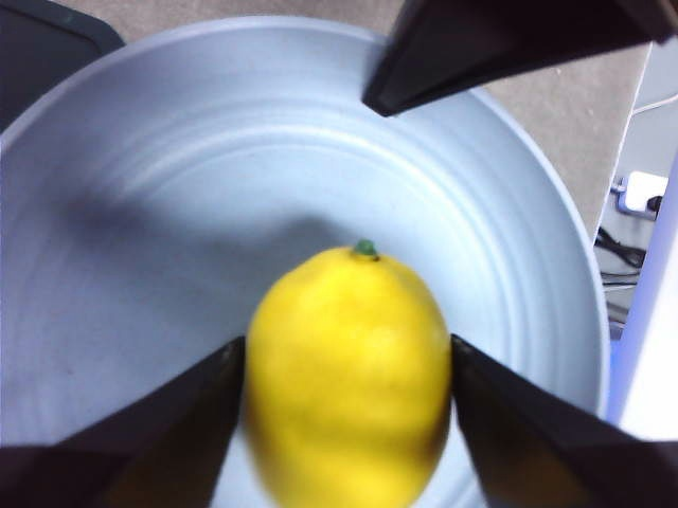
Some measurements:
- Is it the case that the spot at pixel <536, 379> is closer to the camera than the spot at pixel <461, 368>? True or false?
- False
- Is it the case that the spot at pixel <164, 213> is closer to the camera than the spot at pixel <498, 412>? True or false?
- False
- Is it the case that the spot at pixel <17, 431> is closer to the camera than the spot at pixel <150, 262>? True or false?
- True
